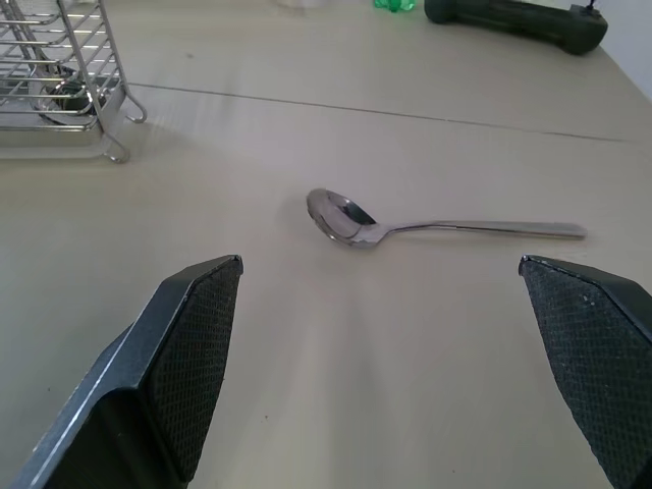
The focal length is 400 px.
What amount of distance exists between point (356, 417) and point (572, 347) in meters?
0.102

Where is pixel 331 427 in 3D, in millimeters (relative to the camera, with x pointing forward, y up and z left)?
(160, -73, -4)

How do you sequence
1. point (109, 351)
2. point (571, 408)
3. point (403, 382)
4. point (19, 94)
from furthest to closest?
point (19, 94)
point (403, 382)
point (571, 408)
point (109, 351)

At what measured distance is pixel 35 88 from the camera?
266mm

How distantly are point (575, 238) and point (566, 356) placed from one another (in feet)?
0.647

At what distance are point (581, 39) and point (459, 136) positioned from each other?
0.264 metres

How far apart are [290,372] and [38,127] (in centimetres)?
23.6

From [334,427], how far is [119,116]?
0.271 meters

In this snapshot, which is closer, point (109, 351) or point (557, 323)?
point (109, 351)

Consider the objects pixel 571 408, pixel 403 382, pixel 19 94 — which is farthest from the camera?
pixel 19 94

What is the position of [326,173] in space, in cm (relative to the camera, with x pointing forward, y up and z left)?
(27.8, 4.9, -0.4)

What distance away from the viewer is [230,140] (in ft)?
0.999

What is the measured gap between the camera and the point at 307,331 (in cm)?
19.0

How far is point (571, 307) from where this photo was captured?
3.24 inches

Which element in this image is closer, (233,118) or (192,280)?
(192,280)

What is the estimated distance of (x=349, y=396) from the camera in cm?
16.9

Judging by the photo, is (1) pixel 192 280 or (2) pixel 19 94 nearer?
(1) pixel 192 280

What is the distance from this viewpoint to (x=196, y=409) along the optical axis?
71 millimetres

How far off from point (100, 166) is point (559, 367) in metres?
0.289

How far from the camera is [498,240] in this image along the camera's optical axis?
0.239 m

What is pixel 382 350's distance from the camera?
0.184 metres

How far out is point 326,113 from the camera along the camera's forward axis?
0.341 metres

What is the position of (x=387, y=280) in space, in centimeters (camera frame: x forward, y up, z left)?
(21.3, -1.9, -3.5)
